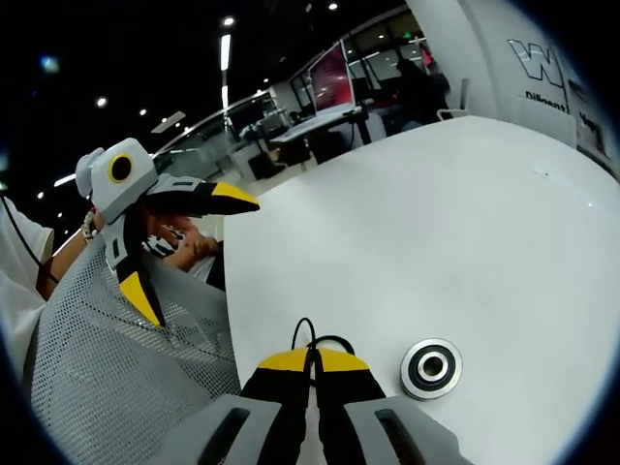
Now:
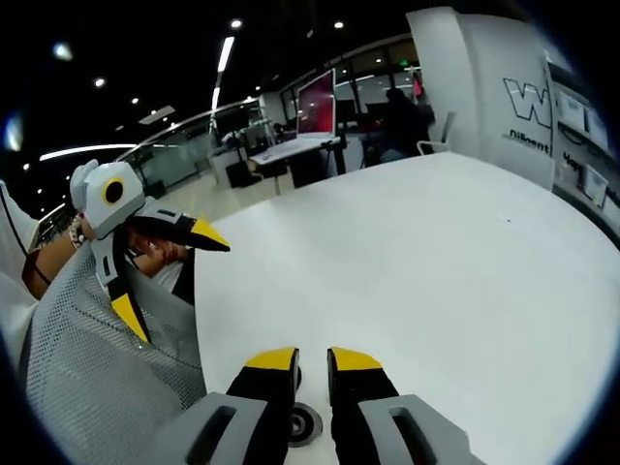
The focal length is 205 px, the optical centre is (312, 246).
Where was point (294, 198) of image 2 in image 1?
[321, 171]
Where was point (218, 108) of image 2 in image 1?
[229, 105]
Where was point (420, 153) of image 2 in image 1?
[441, 120]
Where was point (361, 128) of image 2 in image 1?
[378, 104]
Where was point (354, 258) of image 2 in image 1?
[397, 219]
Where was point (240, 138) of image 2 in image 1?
[258, 130]
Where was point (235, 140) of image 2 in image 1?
[253, 133]
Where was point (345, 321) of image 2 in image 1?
[398, 287]
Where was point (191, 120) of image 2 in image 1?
[204, 122]
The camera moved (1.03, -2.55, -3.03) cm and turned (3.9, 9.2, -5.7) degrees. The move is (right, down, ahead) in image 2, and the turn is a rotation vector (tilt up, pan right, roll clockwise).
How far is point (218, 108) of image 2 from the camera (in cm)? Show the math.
Same point in image 1: (229, 105)
Lens distortion: too large to triangulate
Estimated depth ~ 357.4 cm
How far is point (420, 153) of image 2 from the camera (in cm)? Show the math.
Same point in image 1: (441, 120)
Lens distortion: too large to triangulate
Estimated depth ~ 149.7 cm
